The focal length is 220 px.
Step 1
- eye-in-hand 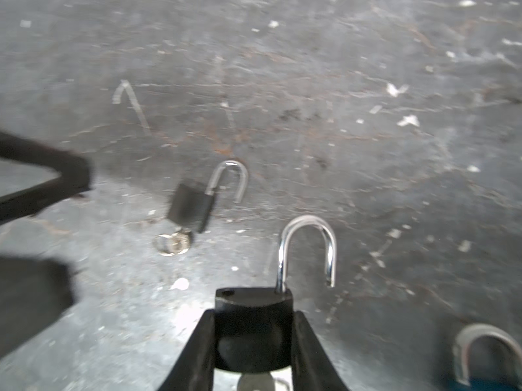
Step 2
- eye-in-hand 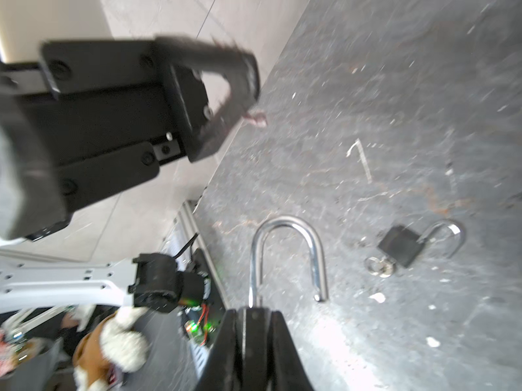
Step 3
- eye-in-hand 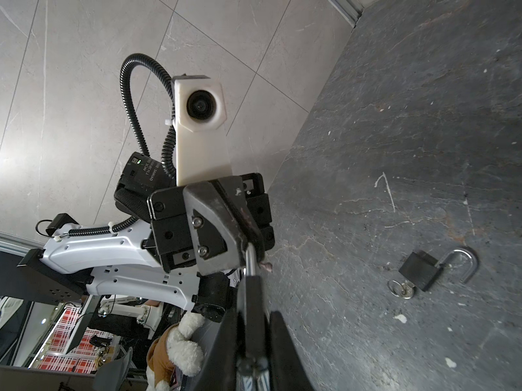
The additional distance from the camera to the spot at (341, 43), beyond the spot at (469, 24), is 370 millimetres.
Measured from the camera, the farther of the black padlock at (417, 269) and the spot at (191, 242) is the black padlock at (417, 269).
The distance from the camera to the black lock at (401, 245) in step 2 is 231 millimetres.
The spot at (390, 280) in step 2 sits 237 millimetres from the camera.
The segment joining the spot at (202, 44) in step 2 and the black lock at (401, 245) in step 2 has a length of 244 millimetres.
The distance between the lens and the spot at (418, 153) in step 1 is 149 millimetres.
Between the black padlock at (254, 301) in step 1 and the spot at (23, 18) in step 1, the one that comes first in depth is the black padlock at (254, 301) in step 1.
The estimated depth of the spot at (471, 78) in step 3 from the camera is 296 millimetres.
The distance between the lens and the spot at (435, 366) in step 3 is 221 millimetres.
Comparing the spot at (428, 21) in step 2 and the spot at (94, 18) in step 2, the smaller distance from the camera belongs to the spot at (94, 18) in step 2.
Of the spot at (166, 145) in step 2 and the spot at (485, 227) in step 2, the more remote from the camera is the spot at (485, 227) in step 2.
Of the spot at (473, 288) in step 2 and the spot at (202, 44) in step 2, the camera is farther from the spot at (473, 288) in step 2.
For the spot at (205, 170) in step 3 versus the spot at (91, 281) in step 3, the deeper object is the spot at (91, 281) in step 3.
